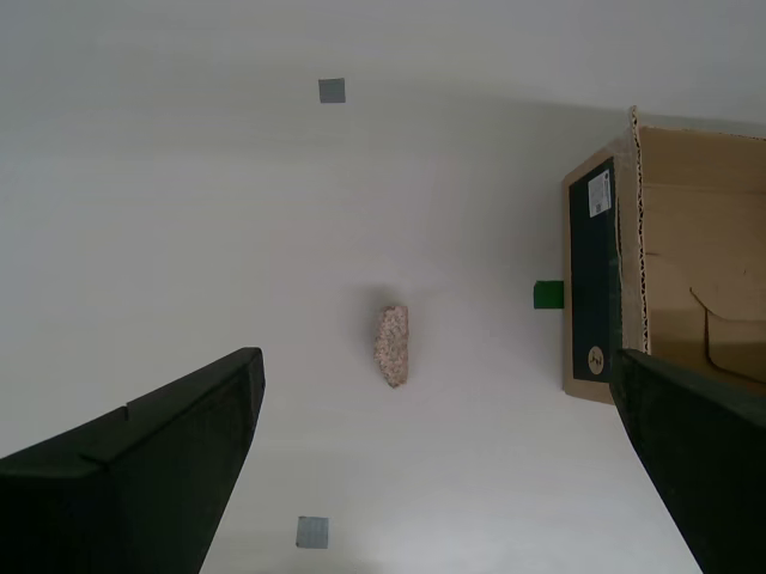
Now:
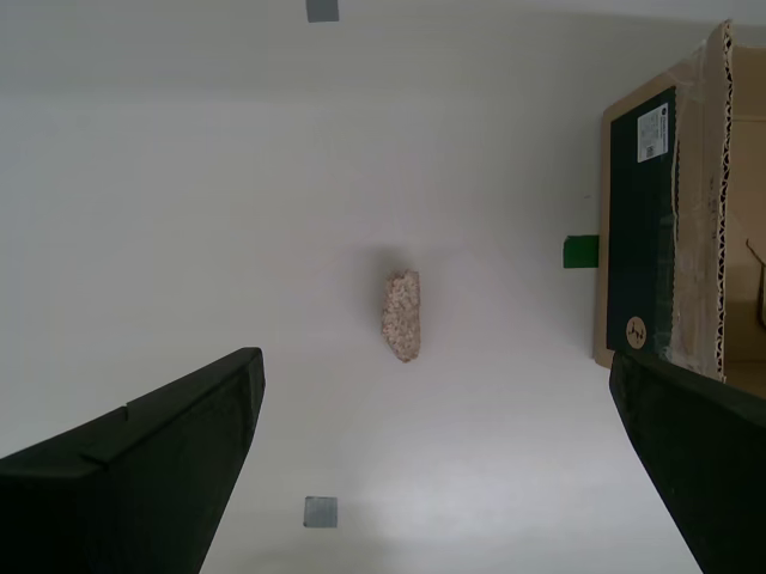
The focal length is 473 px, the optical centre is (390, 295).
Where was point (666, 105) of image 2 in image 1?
[607, 171]
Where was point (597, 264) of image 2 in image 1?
[563, 306]
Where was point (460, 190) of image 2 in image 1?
[444, 240]
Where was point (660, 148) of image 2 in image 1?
[605, 205]
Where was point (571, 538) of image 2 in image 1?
[549, 564]
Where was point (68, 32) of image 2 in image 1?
[124, 106]
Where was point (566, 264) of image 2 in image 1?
[536, 305]
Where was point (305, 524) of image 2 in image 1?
[298, 544]
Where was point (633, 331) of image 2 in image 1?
[594, 359]
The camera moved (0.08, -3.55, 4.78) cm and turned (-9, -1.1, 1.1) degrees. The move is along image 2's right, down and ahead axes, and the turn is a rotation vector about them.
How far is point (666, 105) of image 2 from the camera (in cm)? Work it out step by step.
Same point in image 1: (607, 171)
Lens distortion: small
With the camera's turn undone = (607, 171) rotated by (9, 1.1, -1.1) degrees = (628, 81)
Parallax in x = 628 − 666 = -38 px
Pixels from centre = 628 − 390 = 238 px
Depth = (focal length × move right − pixels from centre × move ahead) ÷ parallax = (473 × 0.08 − 238 × 4.78) ÷ (-38) = (37.84 − 1137.64) ÷ (-38) = -1099.8 ÷ (-38) = 28.9 cm
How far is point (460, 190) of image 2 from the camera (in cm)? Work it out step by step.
Same point in image 1: (444, 240)
Lens distortion: small
With the camera's turn undone = (444, 240) rotated by (9, 1.1, -1.1) degrees = (453, 161)
Parallax in y = 161 − 190 = -29 px
Pixels from centre = 161 − 295 = -134 px
Depth = (focal length × move down − pixels from centre × move ahead) ÷ parallax = (473 × (-3.55) − (-134) × 4.78) ÷ (-29) = (-1679.15 − (-640.52)) ÷ (-29) = -1038.63 ÷ (-29) = 35.8 cm
